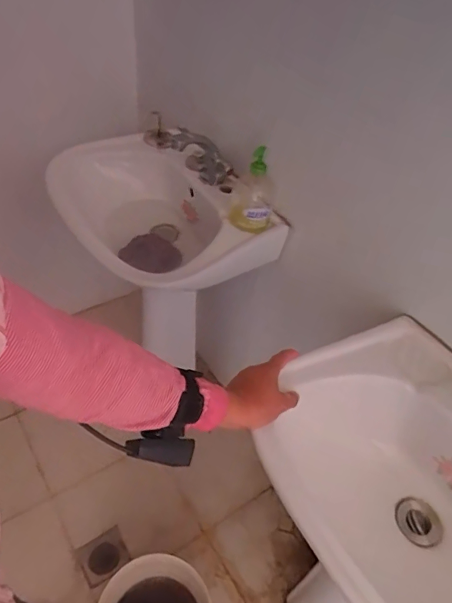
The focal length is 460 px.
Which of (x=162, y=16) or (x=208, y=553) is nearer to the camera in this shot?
(x=162, y=16)

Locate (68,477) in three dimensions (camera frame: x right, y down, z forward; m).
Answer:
(-0.450, 0.504, 1.326)

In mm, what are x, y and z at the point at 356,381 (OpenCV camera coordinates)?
(194, 119, 687)

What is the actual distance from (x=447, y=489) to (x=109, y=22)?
49.25 inches

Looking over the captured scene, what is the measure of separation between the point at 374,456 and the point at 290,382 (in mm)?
178

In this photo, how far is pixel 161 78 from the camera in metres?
1.08

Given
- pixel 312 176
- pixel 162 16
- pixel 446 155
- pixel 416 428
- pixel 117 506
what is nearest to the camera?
pixel 446 155

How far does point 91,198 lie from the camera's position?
1020 millimetres

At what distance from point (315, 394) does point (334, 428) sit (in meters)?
0.07

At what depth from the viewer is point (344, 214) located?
0.80 metres

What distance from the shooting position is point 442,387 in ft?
2.26

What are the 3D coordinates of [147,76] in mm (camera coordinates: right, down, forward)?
(-189, -541, 1115)

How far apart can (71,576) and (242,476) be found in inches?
19.83

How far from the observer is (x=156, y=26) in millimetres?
1009

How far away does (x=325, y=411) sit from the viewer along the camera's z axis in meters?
0.71

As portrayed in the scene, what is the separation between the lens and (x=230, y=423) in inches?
22.09

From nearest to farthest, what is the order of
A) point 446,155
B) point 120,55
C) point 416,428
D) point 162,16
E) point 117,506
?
point 446,155 < point 416,428 < point 162,16 < point 120,55 < point 117,506

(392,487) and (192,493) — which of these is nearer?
(392,487)

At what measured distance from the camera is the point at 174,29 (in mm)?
971

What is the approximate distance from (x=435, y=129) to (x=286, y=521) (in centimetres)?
112.9

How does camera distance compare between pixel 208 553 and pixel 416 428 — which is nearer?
pixel 416 428

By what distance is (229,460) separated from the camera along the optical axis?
1.34 metres

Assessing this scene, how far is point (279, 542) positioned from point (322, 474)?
26.04 inches
